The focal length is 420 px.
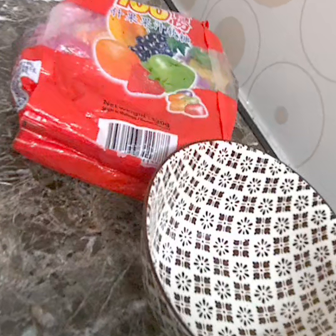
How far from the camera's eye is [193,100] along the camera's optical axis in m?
0.27

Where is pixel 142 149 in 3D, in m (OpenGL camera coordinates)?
(-0.014, 0.010, -0.233)

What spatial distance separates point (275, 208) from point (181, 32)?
0.490 feet

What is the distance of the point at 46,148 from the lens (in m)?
0.23

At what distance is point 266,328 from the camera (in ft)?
0.74

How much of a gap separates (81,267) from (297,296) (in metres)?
0.12

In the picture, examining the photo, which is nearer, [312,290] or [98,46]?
[312,290]

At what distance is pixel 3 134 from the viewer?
0.859 ft

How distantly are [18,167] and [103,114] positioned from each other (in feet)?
0.20

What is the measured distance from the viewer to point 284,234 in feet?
0.79

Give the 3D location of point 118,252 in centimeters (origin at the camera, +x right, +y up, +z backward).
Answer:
(-2.7, -4.3, -24.0)

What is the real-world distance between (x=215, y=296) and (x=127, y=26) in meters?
0.18

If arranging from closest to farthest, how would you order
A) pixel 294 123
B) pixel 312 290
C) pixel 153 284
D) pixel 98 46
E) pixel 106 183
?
pixel 153 284
pixel 312 290
pixel 106 183
pixel 98 46
pixel 294 123

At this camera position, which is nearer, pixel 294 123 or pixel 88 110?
pixel 88 110

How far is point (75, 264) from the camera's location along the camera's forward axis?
22.8 centimetres

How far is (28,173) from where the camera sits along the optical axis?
0.25 meters

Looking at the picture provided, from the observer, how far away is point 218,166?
235mm

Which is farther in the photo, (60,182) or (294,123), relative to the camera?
(294,123)

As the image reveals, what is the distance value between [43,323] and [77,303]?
1.8 cm

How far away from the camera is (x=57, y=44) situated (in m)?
0.25

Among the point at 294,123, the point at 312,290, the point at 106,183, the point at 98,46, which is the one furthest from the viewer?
the point at 294,123

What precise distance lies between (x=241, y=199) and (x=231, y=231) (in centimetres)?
1.9

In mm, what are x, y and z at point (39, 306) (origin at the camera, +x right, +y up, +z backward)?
(-61, -60, -209)
